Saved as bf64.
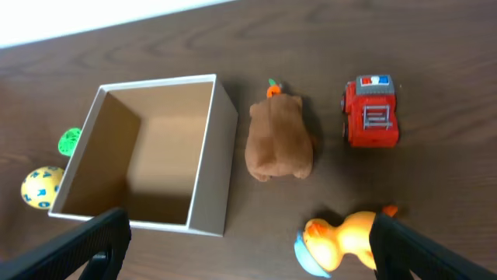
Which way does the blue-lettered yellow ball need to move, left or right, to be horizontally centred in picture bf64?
right
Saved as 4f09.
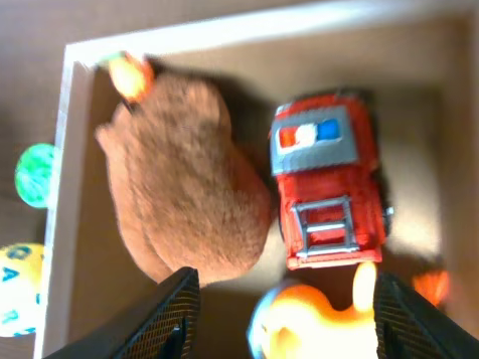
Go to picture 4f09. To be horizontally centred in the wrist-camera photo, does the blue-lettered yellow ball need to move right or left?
right
